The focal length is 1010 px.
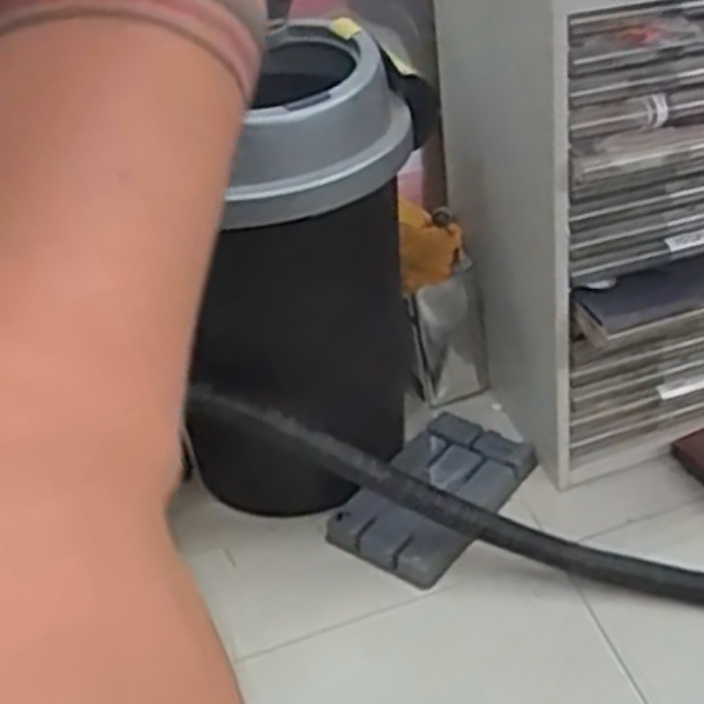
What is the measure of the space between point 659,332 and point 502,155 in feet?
1.082

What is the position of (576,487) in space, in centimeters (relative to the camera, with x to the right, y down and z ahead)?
(31.2, 18.6, 138.6)

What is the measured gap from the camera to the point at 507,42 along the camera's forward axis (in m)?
1.147

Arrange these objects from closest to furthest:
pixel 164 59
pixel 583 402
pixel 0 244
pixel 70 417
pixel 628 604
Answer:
pixel 70 417
pixel 0 244
pixel 164 59
pixel 628 604
pixel 583 402

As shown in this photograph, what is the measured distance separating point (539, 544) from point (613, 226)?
0.414 m

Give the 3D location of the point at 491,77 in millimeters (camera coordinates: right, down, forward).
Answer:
(176, -347, 1238)

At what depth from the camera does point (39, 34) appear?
0.322 metres

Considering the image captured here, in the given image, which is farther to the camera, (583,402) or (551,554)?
(583,402)

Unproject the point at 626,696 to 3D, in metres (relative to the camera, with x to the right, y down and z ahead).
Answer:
(0.311, 0.384, 1.140)

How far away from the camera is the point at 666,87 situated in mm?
1117

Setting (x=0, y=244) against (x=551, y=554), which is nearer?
(x=0, y=244)

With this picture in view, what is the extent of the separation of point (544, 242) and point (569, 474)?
1.185 ft

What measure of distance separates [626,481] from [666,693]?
0.307 metres

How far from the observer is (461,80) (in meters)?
1.360

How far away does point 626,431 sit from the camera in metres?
1.386

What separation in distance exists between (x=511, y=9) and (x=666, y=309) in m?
0.406

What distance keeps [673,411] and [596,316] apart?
284 millimetres

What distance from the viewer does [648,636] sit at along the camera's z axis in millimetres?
1206

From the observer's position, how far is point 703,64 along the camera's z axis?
3.589 ft

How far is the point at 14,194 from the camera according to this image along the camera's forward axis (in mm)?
281

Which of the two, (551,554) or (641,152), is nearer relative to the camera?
(641,152)

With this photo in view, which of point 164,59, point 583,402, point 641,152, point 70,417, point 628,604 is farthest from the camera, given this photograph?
point 583,402

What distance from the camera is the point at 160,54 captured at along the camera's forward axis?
0.321 meters
